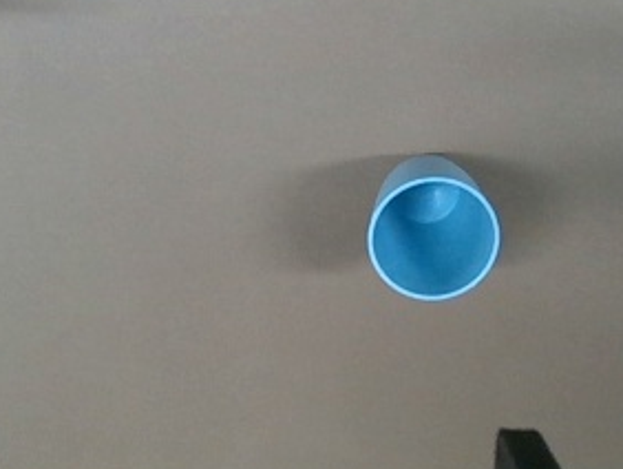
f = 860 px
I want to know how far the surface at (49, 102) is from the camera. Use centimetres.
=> Its depth is about 61.3 centimeters.
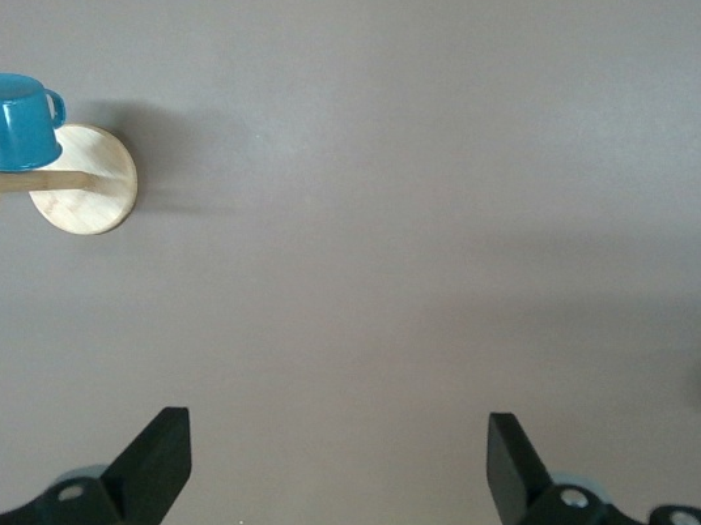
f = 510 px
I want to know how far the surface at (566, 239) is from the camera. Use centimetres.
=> Its depth is about 59.0 centimeters.
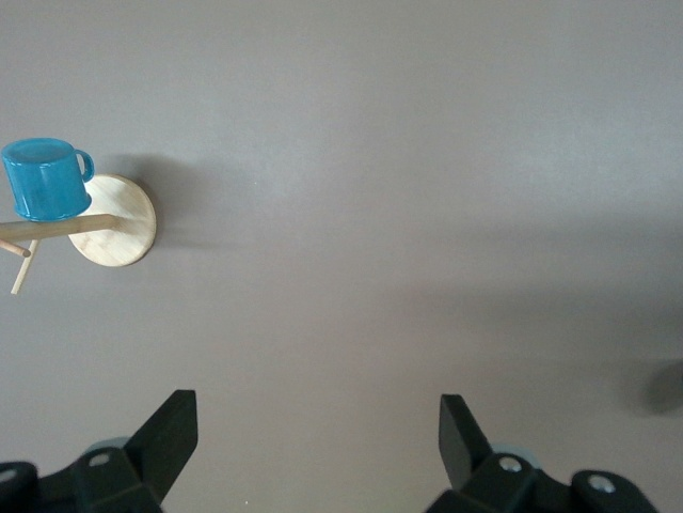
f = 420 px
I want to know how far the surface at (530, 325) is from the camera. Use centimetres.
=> Its depth is about 58.7 centimeters.
